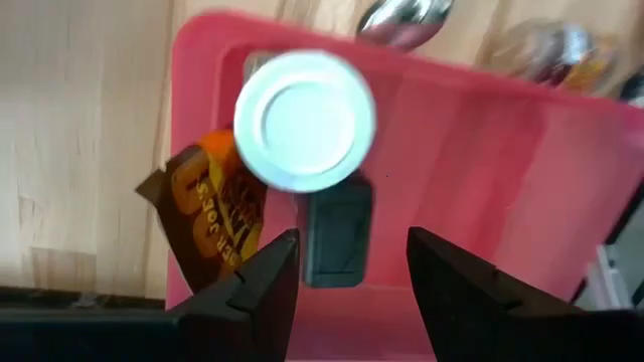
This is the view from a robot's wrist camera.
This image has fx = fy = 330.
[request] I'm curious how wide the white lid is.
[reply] 4.4cm
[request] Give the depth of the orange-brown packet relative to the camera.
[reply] 11.7cm
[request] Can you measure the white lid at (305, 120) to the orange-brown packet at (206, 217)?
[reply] 5.1cm
